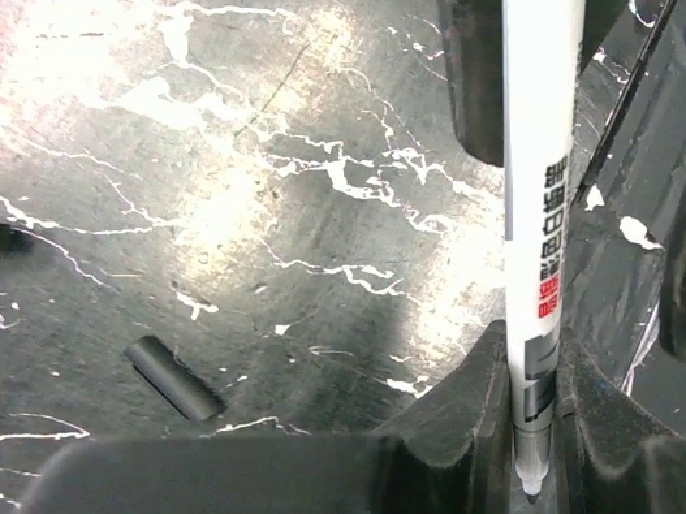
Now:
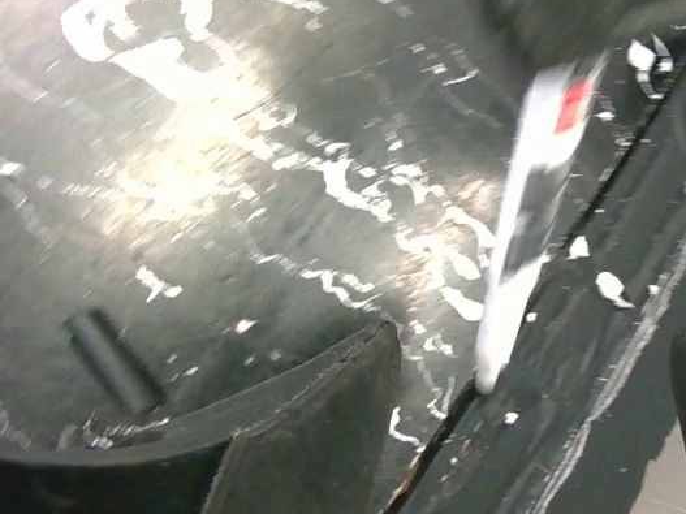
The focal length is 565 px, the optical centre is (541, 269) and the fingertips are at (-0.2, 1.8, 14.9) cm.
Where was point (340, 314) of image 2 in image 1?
[367, 303]
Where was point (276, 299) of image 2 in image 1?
[305, 300]
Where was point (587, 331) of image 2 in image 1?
[617, 278]
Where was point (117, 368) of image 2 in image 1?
[177, 386]
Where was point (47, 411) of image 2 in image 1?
[128, 431]
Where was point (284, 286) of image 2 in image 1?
[310, 286]
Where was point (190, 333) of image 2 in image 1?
[234, 344]
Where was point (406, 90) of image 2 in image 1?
[386, 75]
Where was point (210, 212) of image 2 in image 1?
[228, 230]
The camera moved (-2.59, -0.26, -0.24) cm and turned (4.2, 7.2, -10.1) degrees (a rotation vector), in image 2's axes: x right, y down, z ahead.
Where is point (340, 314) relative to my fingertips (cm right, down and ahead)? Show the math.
Match in image 1: (367, 303)
Lens distortion: small
Without the rotation = (367, 303) rotated by (-4.2, -7.2, 10.1) degrees = (278, 308)
Disparity in x = 278 - 340 = -62 px
Pixels from centre = 278 - 541 = -263 px
Depth = (focal length · move right - pixels from centre · move ahead) / disparity = (565 · (-2.59) - (-263) · (-0.24)) / (-62) = (-1463.35 - 63.12) / (-62) = -1526.47 / (-62) = 24.6 cm
Right of the camera = (x - centre x) · depth / focal length = (340 - 541) · 24.6 / 565 = -8.8 cm
Down from the camera = (y - centre y) · depth / focal length = (314 - 269) · 24.6 / 565 = 2.0 cm
From the fingertips = (right, down, depth) - fingertips = (-8.8, 2.0, 24.6) - (-0.2, 1.8, 14.9) = (-8.6, 0.2, 9.7) cm
Between the fingers? no
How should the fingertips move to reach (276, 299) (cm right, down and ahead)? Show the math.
Match in image 1: (305, 300)
Lens distortion: small
Without the rotation = (305, 300) rotated by (-4.2, -7.2, 10.1) degrees = (210, 294)
Disparity in x = 210 - 276 = -66 px
Pixels from centre = 210 - 541 = -331 px
Depth = (focal length · move right - pixels from centre · move ahead) / disparity = (565 · (-2.59) - (-331) · (-0.24)) / (-66) = (-1463.35 - 79.44) / (-66) = -1542.79 / (-66) = 23.4 cm
Right of the camera = (x - centre x) · depth / focal length = (276 - 541) · 23.4 / 565 = -11.0 cm
Down from the camera = (y - centre y) · depth / focal length = (299 - 269) · 23.4 / 565 = 1.2 cm
From the fingertips = (right, down, depth) - fingertips = (-11.0, 1.2, 23.4) - (-0.2, 1.8, 14.9) = (-10.8, -0.6, 8.5) cm
Between the fingers? no
